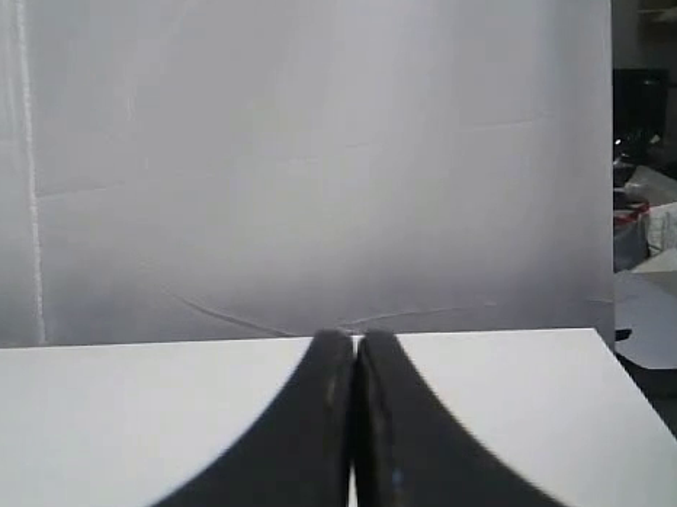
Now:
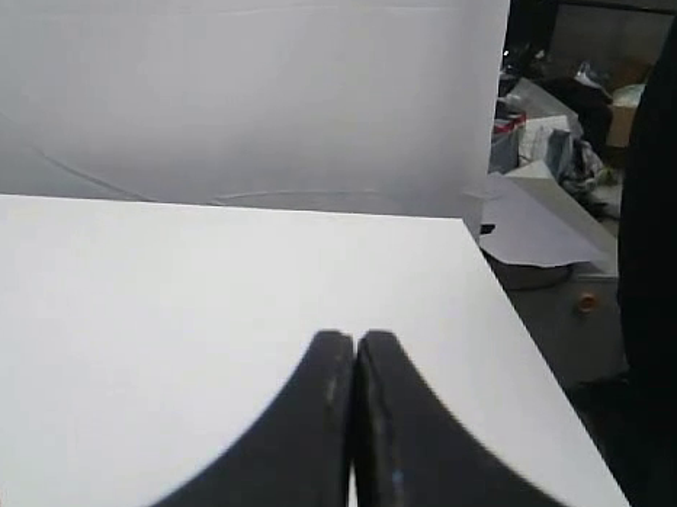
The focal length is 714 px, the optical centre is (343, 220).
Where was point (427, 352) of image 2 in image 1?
[574, 478]
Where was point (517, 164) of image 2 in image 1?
[648, 255]
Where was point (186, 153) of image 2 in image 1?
[309, 285]
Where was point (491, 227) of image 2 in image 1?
[628, 332]
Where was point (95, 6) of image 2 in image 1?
[220, 162]
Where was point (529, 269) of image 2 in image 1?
[676, 373]
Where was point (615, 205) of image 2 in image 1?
out of view
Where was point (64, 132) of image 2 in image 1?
[199, 278]
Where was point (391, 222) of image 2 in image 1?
[518, 338]
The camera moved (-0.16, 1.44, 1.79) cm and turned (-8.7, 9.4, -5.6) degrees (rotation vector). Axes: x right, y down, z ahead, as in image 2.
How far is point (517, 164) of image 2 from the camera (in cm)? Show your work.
Match in image 1: (648, 255)
Lens distortion: small
Corrected for the turn = (648, 255) rotated by (8.7, -9.4, 5.6) degrees = (518, 170)
Parallax in y = 170 − 164 = 6 px, too small to triangulate
Estimated depth ≈ 261.7 cm
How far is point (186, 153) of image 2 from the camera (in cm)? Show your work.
Match in image 1: (309, 285)
Lens distortion: small
Corrected for the turn = (309, 285) rotated by (8.7, -9.4, 5.6) degrees = (189, 167)
Parallax in y = 167 − 153 = 14 px
Pixels from centre = 167 − 220 = -53 px
Depth = (focal length × move down − pixels from centre × move ahead) / parallax = (714 × 1.44 − (-53) × 1.79) / 14 = (1028.16 − (-94.87)) / 14 = 1123.03 / 14 = 80.2 cm
